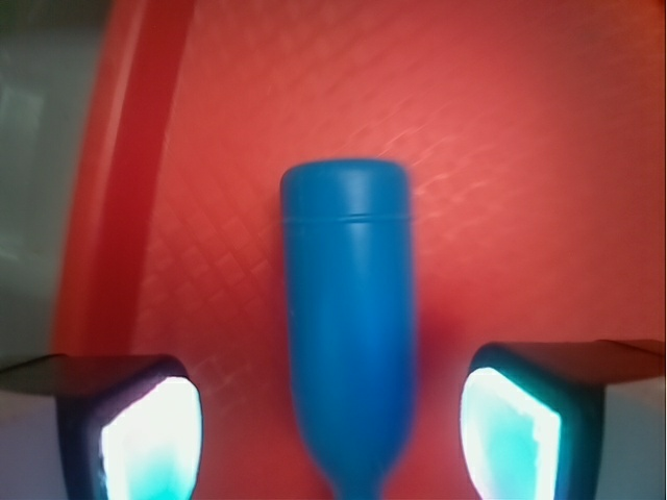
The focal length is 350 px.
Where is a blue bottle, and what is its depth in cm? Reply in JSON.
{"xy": [349, 314], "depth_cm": 8.7}
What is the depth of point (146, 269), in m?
0.12
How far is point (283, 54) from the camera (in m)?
0.11
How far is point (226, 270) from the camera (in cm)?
11.5
